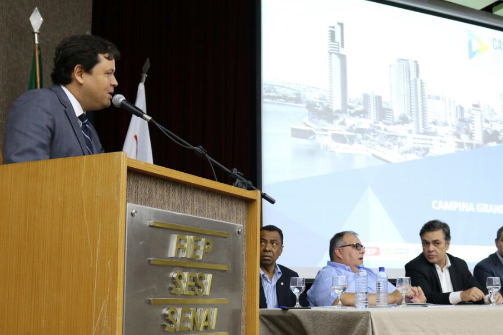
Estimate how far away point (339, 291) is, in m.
2.367
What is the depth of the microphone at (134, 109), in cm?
145.9
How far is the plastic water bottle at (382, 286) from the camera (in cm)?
248.6
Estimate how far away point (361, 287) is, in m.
2.343
